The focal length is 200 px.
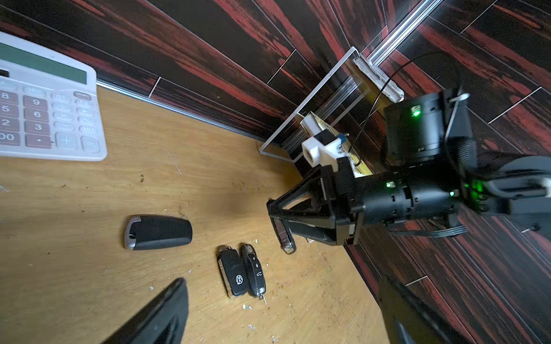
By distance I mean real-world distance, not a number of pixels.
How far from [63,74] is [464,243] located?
34.56 inches

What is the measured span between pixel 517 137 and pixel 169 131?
0.815 meters

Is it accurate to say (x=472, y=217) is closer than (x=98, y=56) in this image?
No

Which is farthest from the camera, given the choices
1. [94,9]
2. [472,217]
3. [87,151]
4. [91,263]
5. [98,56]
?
[472,217]

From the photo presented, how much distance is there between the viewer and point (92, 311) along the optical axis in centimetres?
19.0

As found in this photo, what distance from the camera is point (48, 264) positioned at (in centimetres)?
18.9

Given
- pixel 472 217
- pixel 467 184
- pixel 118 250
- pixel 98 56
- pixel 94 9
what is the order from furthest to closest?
pixel 472 217, pixel 98 56, pixel 94 9, pixel 118 250, pixel 467 184

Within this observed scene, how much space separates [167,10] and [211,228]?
0.354 metres

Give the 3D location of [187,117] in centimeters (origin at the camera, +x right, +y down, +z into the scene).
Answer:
(-20.5, -12.0, 47.7)

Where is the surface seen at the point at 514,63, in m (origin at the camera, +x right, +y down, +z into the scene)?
(0.612, -0.260, 0.494)

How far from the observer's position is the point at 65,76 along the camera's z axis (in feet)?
0.922

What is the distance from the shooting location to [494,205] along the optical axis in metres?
0.173

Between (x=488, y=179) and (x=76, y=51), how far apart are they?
22.80 inches

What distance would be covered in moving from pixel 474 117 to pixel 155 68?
2.610 feet

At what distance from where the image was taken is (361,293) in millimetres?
546

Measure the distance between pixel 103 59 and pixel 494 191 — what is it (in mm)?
571

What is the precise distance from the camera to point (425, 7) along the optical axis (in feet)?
1.974

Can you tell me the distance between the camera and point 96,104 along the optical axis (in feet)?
0.977

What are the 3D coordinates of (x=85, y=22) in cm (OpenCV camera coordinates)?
(-29.3, -21.5, 31.9)

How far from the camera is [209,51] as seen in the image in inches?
16.90

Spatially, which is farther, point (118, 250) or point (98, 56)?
point (98, 56)

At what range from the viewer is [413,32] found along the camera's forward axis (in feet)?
2.107

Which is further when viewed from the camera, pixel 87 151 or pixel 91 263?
pixel 87 151
